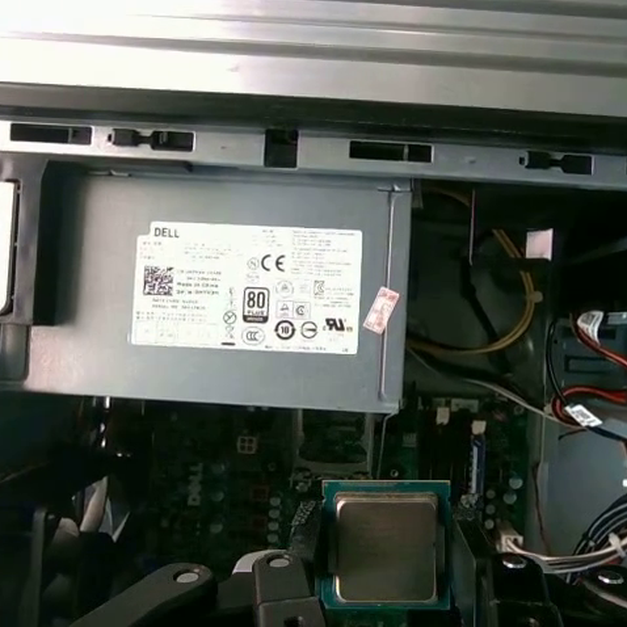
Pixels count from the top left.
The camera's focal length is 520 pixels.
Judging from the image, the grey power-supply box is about 12 cm long.
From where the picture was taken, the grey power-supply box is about 18 cm away.
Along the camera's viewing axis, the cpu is 15 cm out.
